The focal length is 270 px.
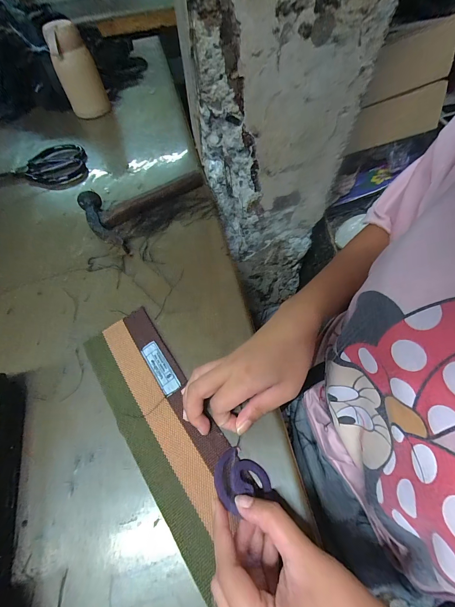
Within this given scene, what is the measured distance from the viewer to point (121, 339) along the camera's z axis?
30.7cm

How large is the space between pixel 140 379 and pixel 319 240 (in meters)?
0.518

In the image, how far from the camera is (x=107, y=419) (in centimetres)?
26.5

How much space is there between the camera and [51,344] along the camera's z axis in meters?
0.313

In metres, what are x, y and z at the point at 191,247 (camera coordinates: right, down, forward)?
(-0.052, -0.080, 0.379)

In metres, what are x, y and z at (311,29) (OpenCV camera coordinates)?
(0.085, -0.279, 0.272)

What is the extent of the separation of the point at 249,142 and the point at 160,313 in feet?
0.842

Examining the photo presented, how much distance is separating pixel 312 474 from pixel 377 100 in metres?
0.610

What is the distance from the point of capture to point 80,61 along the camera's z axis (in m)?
0.503

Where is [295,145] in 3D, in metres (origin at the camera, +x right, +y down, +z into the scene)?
(0.094, -0.221, 0.372)

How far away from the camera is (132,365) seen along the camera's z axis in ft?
0.957

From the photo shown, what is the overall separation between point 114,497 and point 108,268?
0.863 feet

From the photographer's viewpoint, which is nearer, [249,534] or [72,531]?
[249,534]

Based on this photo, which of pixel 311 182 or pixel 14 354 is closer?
pixel 14 354

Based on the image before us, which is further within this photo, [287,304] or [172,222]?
[172,222]

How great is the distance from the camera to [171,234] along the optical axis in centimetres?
39.0

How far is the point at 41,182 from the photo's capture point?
0.471m

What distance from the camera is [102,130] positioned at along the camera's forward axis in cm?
60.0

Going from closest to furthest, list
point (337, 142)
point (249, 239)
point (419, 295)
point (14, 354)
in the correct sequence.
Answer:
1. point (419, 295)
2. point (14, 354)
3. point (337, 142)
4. point (249, 239)

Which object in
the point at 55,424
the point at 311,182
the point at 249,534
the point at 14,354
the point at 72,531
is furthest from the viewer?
the point at 311,182

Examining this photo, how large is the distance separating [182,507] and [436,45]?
0.736m

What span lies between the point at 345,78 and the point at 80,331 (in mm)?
437

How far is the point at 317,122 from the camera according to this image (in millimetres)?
353
